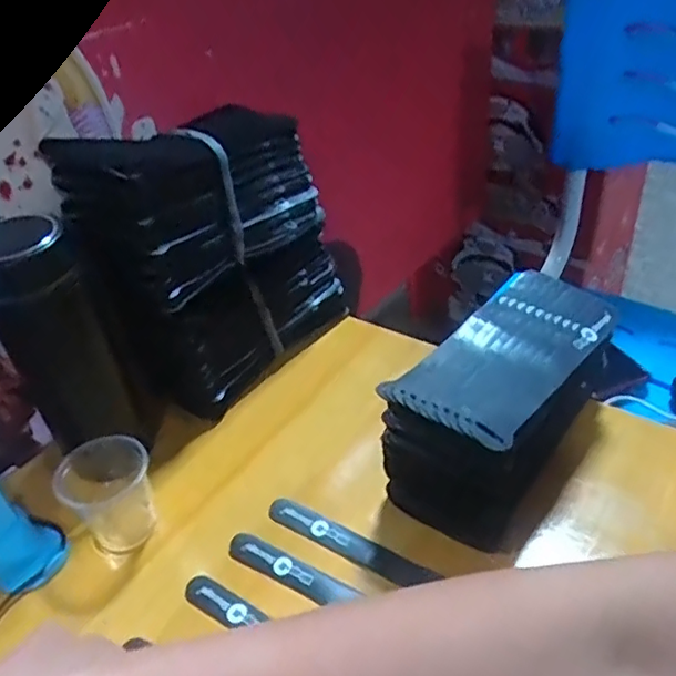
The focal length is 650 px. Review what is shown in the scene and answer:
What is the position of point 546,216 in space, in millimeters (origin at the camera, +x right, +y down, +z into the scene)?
(425, -247, 1324)

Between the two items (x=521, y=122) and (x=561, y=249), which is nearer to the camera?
(x=561, y=249)

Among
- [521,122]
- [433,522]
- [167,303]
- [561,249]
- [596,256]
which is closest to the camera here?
[433,522]

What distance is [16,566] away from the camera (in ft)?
1.557

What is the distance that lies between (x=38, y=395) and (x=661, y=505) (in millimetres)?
496

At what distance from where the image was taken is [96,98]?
1.905ft

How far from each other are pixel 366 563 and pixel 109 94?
460mm

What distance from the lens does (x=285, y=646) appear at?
0.895ft

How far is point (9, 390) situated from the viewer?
1.871ft

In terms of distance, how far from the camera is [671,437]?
1.754 ft

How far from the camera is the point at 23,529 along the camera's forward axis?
480mm

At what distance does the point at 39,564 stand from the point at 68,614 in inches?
2.23

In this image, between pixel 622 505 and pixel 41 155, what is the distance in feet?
1.796

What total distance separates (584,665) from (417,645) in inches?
2.52

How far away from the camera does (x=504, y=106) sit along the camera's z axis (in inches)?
69.99

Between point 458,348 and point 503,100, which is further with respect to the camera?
point 503,100

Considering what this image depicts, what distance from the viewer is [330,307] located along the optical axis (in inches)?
27.90

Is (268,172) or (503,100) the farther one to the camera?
(503,100)

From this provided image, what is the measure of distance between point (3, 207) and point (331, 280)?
1.046 ft

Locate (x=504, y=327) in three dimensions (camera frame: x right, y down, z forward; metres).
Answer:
(0.130, -0.008, 0.508)

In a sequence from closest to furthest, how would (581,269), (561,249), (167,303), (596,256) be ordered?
1. (167,303)
2. (561,249)
3. (581,269)
4. (596,256)

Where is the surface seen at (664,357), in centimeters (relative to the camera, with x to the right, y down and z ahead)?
(40.8, 2.4, 81.3)

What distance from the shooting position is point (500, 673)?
0.841 ft
